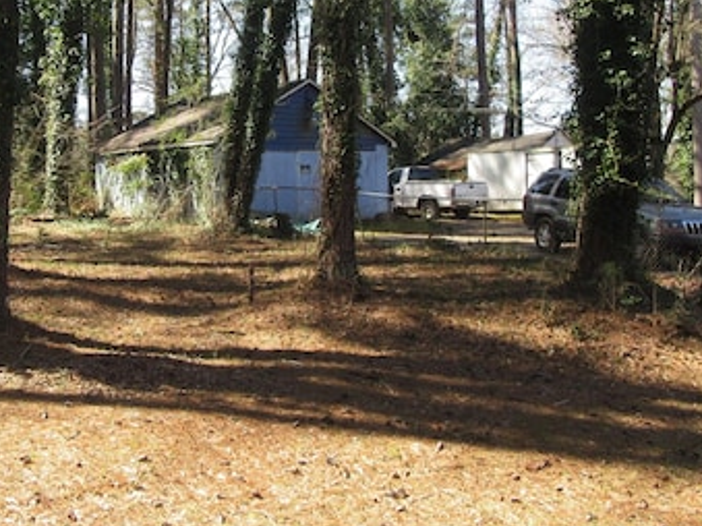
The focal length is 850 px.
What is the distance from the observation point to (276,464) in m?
7.07

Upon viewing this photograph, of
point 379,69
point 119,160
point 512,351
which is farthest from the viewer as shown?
point 379,69

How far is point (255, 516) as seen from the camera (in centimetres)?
604

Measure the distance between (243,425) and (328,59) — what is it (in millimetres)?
6592

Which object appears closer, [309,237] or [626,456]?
[626,456]

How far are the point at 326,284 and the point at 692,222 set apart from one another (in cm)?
690

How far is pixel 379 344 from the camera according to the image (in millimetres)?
10731

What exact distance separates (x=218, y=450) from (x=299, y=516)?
1358 millimetres

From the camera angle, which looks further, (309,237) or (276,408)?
(309,237)

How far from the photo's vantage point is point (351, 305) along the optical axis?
12.0m

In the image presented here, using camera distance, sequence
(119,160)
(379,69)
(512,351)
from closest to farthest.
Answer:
1. (512,351)
2. (119,160)
3. (379,69)

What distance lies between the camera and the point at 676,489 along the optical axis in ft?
23.1

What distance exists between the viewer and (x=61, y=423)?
7.42 meters

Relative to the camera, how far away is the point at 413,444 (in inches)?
306

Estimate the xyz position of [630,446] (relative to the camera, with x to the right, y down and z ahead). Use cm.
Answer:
(241, 158, 802)

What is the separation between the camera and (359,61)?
42.3 feet

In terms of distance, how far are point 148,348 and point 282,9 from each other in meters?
10.9

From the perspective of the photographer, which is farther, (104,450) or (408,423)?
(408,423)

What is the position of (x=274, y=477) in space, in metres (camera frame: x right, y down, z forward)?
(-0.61, 1.66, 6.81)

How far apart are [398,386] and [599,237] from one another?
4247mm

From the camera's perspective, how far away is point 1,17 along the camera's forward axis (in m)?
9.00

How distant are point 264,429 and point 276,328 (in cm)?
338

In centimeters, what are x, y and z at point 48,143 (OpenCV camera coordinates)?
(-787, -308, 2132)
